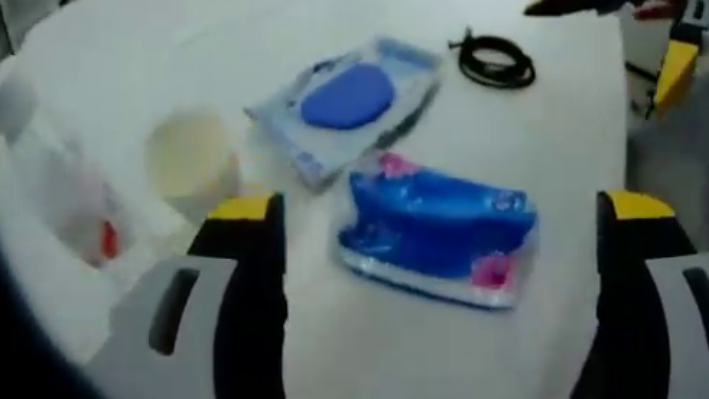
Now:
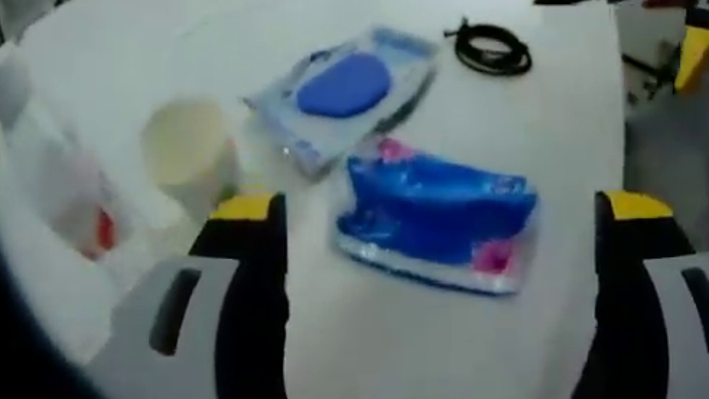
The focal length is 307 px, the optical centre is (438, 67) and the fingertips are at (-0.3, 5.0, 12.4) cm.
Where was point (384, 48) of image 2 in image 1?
[389, 59]
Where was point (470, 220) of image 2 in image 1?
[469, 236]
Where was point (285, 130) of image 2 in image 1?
[288, 142]
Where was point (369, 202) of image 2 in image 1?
[371, 216]
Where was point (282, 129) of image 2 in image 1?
[285, 141]
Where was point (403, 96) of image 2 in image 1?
[407, 108]
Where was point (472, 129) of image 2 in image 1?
[475, 143]
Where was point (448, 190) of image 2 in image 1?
[449, 205]
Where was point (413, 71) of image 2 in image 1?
[417, 83]
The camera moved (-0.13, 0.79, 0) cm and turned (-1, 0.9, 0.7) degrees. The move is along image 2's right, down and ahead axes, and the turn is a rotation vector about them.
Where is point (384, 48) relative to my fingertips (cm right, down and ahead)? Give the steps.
Same point in image 1: (389, 59)
Lens distortion: small
Corrected for the turn = (389, 59) rotated by (1, -0.9, -0.7) degrees = (384, 54)
Parallax in y = 54 - 48 = 6 px, too small to triangulate
Depth by eye ≈ 36.4 cm
Right of the camera = (x - centre x) · depth / focal length = (384 - 438) · 36.4 / 307 = -6.4 cm
Down from the camera = (y - centre y) · depth / focal length = (48 - 67) · 36.4 / 307 = -2.3 cm
From the fingertips = (right, down, depth) - fingertips = (-6.4, -2.3, 36.4) - (-0.3, 5.0, 12.4) = (-6.1, -7.3, 24.0) cm
Between the fingers? no
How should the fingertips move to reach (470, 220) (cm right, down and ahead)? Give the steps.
Same point in image 1: (469, 236)
Lens distortion: too large to triangulate
Depth by eye ≈ 18.5 cm
Right of the camera ≈ 2.1 cm
Down from the camera ≈ 10.1 cm
From the fingertips = (right, down, depth) - fingertips = (2.1, 10.1, 18.5) - (-0.3, 5.0, 12.4) = (2.4, 5.1, 6.1) cm
Between the fingers? no
